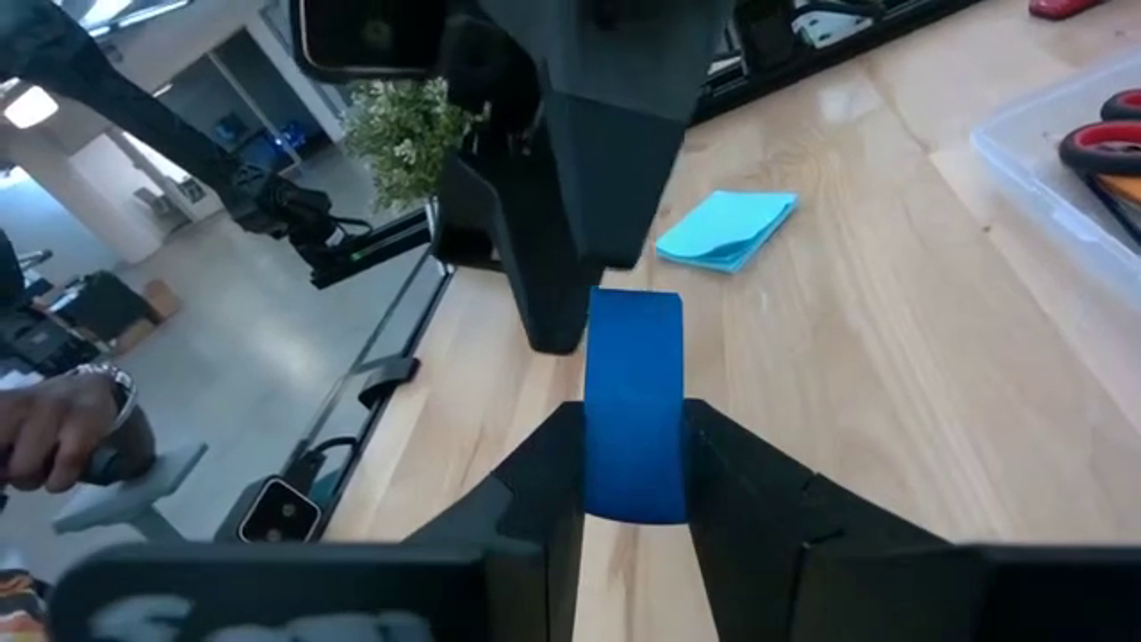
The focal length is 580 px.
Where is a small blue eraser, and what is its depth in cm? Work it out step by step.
Pixel: (635, 384)
Edges: (635, 291), (635, 523)
Span in the image = 523 − 291 = 232 px
Actual span ≈ 4.8 cm
Depth = focal length × actual span / span in the image = 580 × 4.8 / 232 = 12.0 cm
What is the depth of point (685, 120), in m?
0.124
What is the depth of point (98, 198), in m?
3.966
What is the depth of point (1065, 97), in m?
0.293
